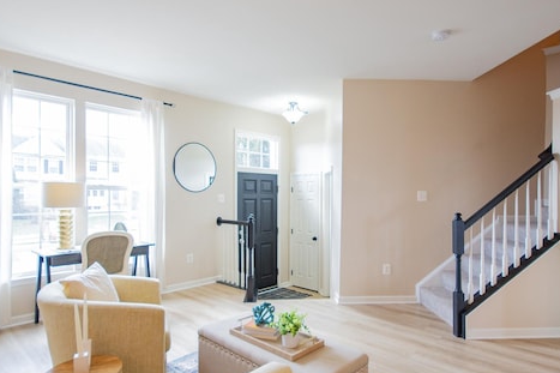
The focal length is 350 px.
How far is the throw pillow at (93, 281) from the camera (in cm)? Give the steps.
Edges: (59, 282), (113, 282)
Real size ≈ 34.6 cm
Size in pixels = 113 − 59 = 54 px
Distance = focal length × real size / size in pixels = 350 × 34.6 / 54 = 224.3 cm
